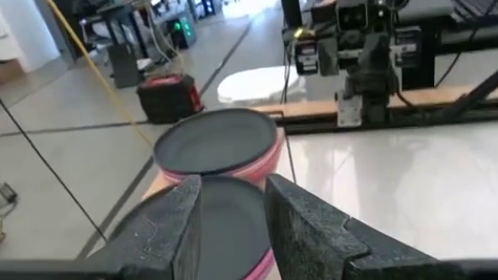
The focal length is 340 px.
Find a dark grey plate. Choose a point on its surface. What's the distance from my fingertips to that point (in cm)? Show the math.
Where the fingertips would meet: pixel (233, 194), depth: about 11.0 cm
Dark grey plate: pixel (221, 138), depth: about 56.5 cm
Forward = object depth - fingertip depth = 56.5 - 11.0 = 45.5 cm
Right of the fingertips: about 2.3 cm
Down from the fingertips: about -1.3 cm
Straight-line distance = sqrt(forward^2 + right^2 + down^2) = sqrt(45.5^2 + 2.3^2 + (-1.3)^2) = 45.6 cm
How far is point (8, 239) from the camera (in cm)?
215.2
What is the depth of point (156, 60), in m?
4.193
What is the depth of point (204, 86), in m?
3.198
